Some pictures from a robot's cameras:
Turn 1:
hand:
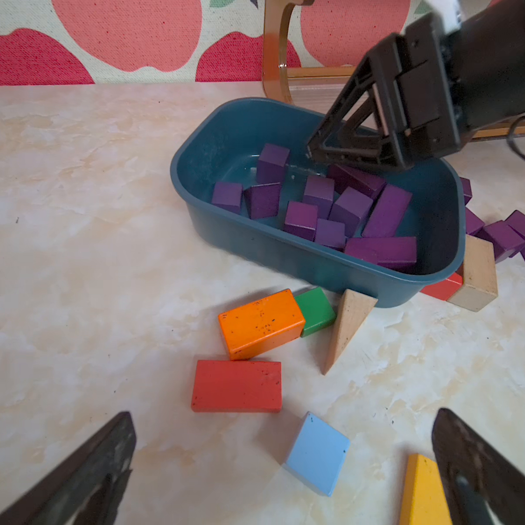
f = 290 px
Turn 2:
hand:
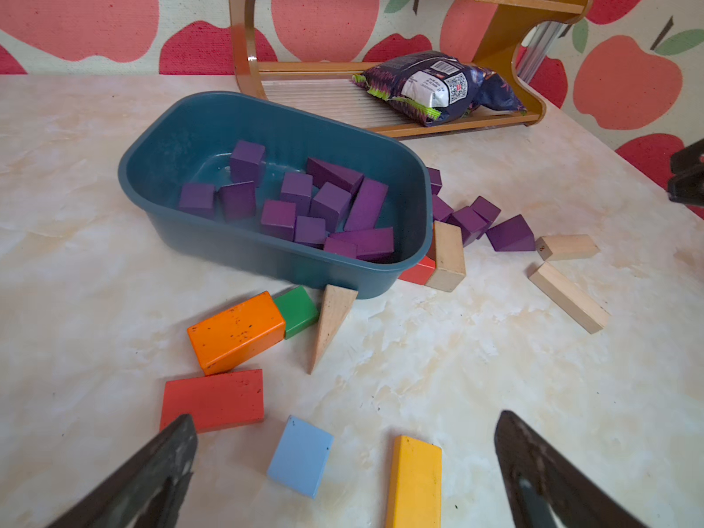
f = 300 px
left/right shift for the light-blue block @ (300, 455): Left 2.3 cm
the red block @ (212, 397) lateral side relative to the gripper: Left
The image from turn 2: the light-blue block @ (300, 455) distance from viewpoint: 16.7 cm
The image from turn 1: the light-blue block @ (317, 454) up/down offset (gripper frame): Down 8.5 cm
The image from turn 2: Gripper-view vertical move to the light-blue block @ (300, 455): Down
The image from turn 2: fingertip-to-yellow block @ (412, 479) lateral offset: Right 4.4 cm
